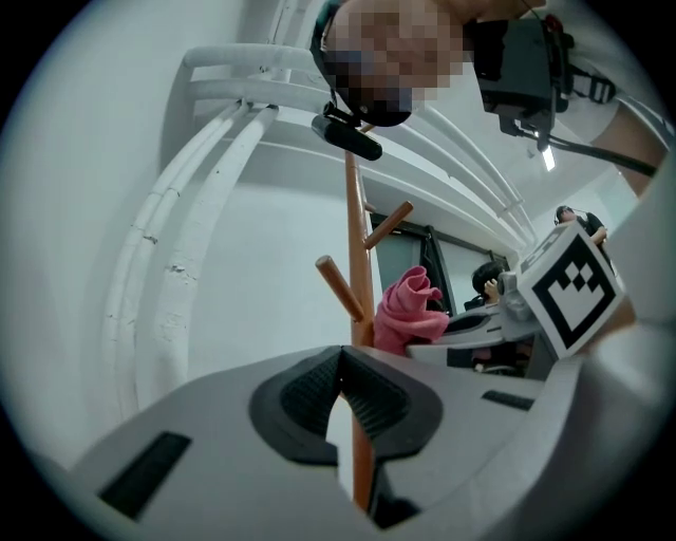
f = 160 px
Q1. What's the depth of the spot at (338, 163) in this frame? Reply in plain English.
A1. The estimated depth of the spot at (338, 163) from the camera is 79.6 centimetres.

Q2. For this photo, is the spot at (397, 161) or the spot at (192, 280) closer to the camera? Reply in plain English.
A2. Of the spot at (397, 161) and the spot at (192, 280), nearest the camera position is the spot at (192, 280).

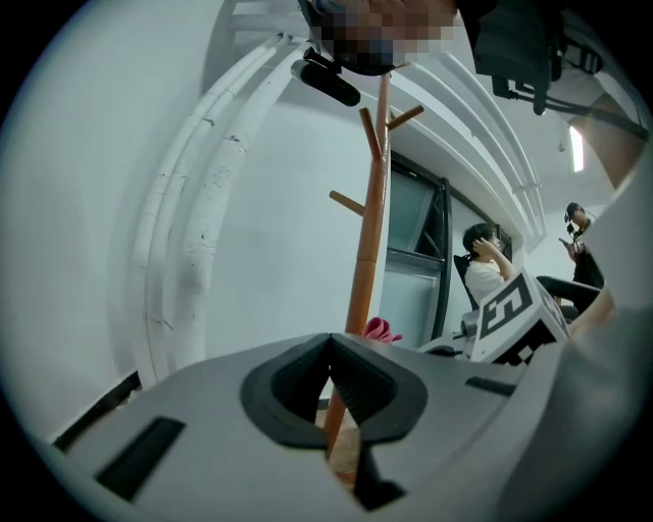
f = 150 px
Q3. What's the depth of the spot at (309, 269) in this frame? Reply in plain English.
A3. The estimated depth of the spot at (309, 269) from the camera is 52.8 centimetres.

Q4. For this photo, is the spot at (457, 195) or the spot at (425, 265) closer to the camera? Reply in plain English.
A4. Of the spot at (457, 195) and the spot at (425, 265), nearest the camera position is the spot at (425, 265).

